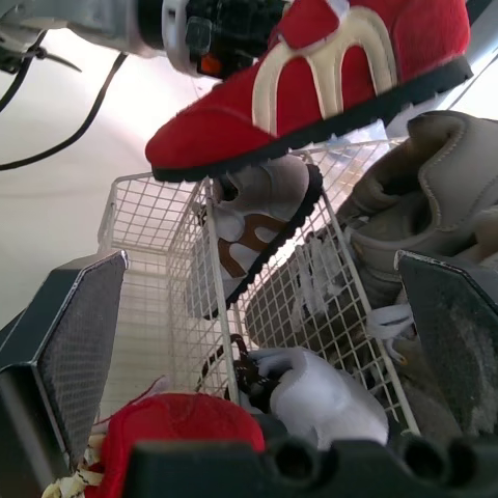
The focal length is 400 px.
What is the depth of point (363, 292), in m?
0.226
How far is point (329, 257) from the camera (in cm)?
27.3
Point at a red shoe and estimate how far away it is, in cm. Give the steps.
Location: (313, 88)
Endpoints: (180, 112), (468, 21)
Size in the image = sqrt((468 - 180)**2 + (112 - 21)**2) = 302 px
Real size ~ 12.1 cm
Depth = focal length * real size / size in the image = 400 * 12.1 / 302 = 16.0 cm
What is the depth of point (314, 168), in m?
0.280
